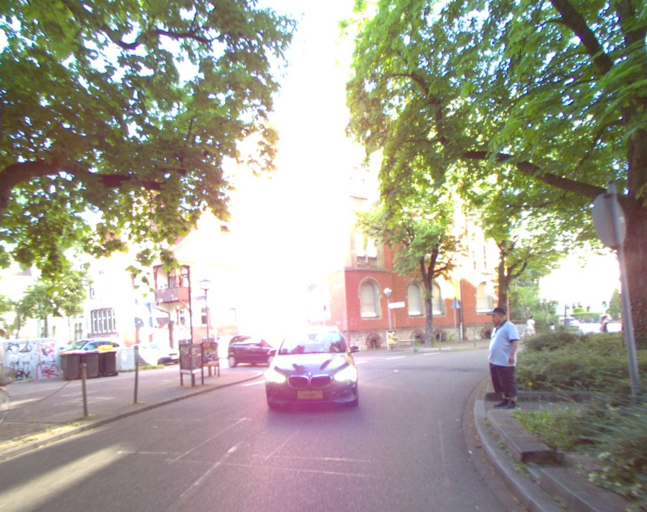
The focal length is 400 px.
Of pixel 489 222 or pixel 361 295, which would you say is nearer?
pixel 489 222

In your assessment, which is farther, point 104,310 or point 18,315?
point 104,310

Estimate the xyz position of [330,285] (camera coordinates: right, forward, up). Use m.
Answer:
(0.41, 26.47, -1.94)

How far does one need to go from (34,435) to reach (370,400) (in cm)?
664

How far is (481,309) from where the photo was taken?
106ft

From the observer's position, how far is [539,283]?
54.1 meters

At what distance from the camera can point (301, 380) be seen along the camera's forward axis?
7.08 metres

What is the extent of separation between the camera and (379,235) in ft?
81.7

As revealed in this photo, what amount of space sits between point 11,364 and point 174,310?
1062 inches

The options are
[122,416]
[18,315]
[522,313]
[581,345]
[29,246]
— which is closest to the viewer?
[122,416]

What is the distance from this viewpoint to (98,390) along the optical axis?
11425mm

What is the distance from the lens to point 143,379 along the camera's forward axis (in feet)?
46.2

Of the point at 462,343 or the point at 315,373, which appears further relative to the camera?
the point at 462,343

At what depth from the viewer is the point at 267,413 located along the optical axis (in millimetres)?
7452

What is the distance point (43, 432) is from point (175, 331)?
116 ft

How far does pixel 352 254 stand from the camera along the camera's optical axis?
87.8 ft

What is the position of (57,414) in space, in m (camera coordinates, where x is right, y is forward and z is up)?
(-5.75, 7.79, -3.36)

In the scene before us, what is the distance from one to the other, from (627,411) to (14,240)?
38.4 feet

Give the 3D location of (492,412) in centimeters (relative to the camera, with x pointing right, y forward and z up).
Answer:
(290, 688, -269)

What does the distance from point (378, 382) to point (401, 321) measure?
694 inches

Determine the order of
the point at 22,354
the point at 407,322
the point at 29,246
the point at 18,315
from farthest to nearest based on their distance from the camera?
the point at 407,322, the point at 18,315, the point at 22,354, the point at 29,246

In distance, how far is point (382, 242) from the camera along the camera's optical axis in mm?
24631

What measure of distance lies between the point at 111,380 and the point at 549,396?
14.1 metres
